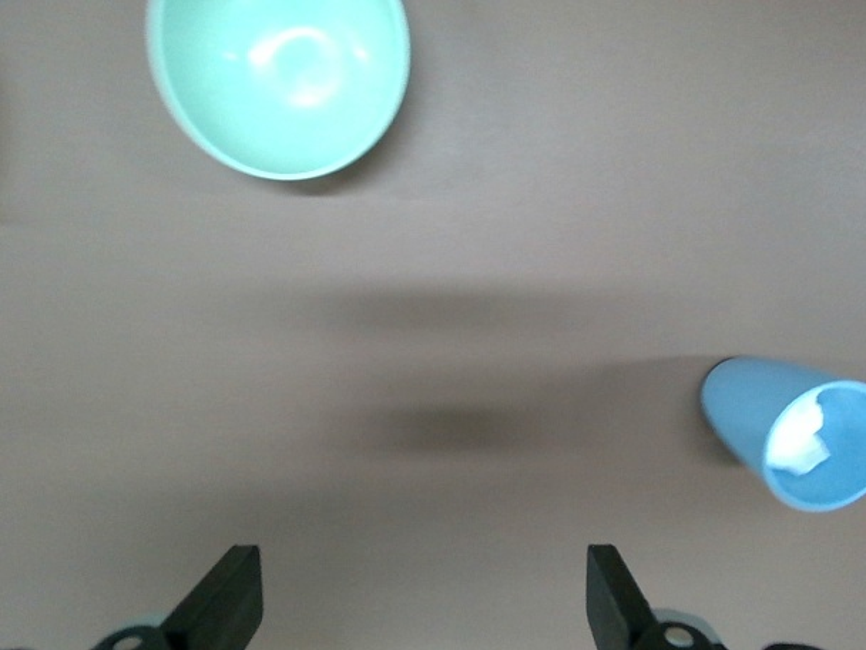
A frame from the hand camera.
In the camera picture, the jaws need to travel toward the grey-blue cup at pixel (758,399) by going up.
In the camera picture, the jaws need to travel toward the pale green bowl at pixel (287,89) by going up.
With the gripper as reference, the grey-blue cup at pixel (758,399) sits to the right.
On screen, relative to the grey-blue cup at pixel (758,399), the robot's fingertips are lower.
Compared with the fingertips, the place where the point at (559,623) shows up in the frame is lower.
